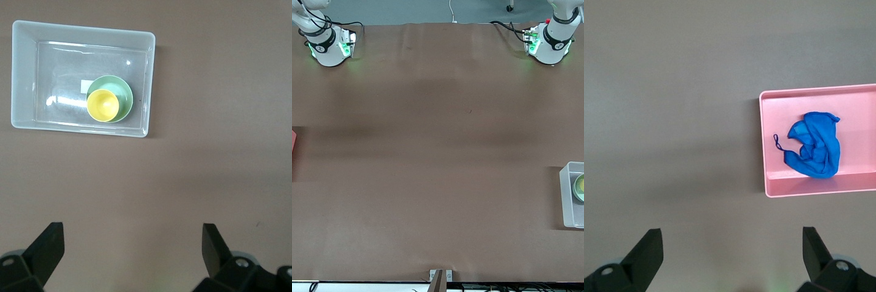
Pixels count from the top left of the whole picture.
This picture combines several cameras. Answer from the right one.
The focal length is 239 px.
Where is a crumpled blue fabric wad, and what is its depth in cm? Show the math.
Pixel: (816, 146)
Edges: (807, 112), (807, 175)
Apparent size = 175 − 112 = 63 px
Physical size ≈ 16.2 cm
Distance from the camera = focal length × physical size ÷ apparent size = 239 × 16.2 ÷ 63 = 61.5 cm
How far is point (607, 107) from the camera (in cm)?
62.0
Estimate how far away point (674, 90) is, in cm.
61.1
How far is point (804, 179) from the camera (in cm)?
63.0
